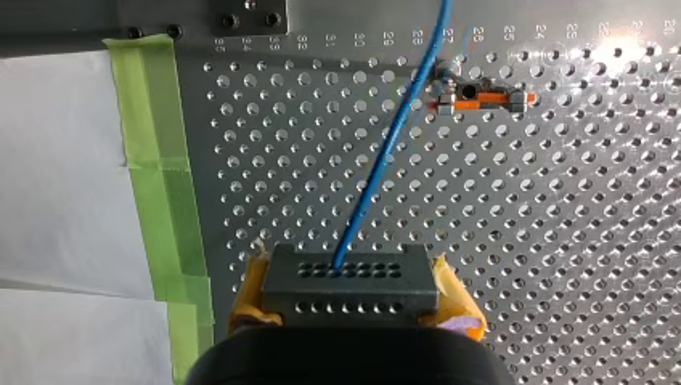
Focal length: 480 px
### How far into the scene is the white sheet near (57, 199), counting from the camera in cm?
40.3

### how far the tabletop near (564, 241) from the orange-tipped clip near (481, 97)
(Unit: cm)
22.3

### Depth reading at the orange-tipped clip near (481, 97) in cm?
18.6

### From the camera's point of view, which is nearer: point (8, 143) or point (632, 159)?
point (632, 159)

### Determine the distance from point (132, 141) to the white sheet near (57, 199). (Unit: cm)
9.0

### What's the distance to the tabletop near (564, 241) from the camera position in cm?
36.5

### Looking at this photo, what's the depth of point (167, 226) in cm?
39.8

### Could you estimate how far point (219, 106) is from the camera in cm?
36.1

